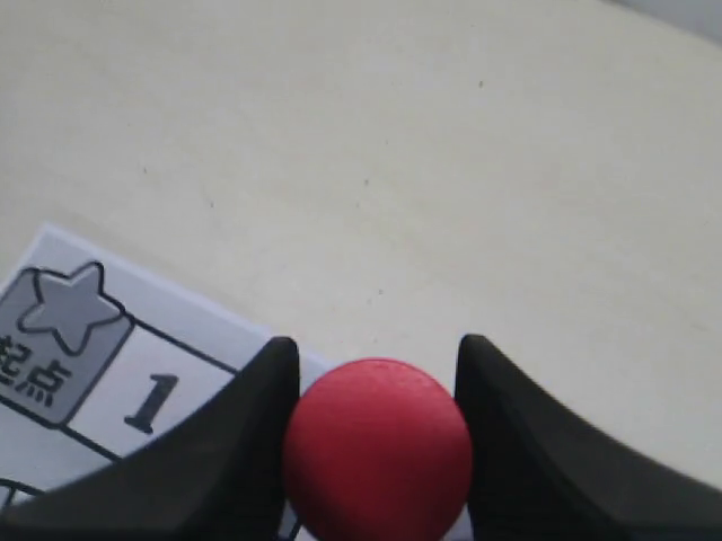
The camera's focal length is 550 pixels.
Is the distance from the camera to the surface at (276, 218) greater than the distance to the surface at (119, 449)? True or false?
True
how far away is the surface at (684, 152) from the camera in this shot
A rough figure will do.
11 inches
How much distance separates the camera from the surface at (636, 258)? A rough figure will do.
10 inches
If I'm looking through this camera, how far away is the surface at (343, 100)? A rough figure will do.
11 inches
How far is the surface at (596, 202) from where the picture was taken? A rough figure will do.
10 inches
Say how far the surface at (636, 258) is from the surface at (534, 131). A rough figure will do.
3 inches
